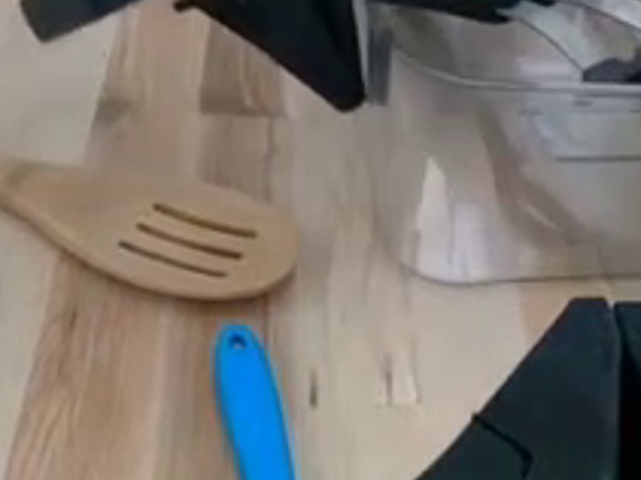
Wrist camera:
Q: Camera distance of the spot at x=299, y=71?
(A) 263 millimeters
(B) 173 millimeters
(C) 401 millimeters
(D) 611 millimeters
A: C
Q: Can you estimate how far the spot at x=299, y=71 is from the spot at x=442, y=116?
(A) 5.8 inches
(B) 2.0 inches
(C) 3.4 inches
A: C
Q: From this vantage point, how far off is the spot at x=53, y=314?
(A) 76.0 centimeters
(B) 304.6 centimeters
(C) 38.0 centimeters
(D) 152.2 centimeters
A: C
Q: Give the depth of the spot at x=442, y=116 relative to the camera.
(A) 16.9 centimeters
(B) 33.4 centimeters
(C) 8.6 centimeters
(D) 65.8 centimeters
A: B
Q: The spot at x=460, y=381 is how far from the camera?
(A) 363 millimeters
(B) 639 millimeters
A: A
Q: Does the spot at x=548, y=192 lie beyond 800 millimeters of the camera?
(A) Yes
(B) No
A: B
